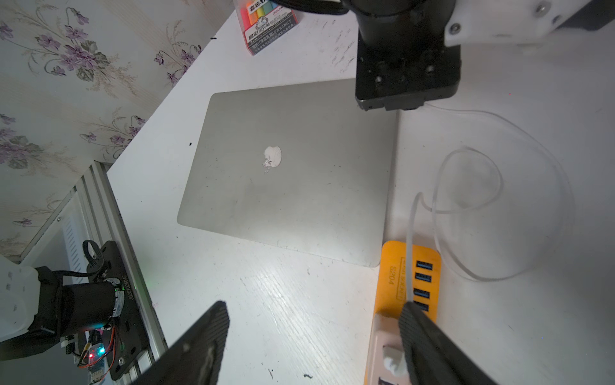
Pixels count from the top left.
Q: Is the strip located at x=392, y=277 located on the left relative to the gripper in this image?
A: Nope.
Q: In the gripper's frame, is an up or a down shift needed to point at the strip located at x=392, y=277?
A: down
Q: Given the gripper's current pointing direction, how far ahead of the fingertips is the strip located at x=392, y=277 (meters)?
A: 0.081
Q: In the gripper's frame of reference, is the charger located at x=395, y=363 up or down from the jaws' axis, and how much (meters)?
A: 0.063 down
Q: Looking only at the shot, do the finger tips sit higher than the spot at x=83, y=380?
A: Yep.
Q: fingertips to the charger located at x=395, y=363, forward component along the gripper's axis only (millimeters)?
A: 15
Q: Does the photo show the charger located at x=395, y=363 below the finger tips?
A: Yep.
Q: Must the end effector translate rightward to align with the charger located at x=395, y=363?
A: Yep.
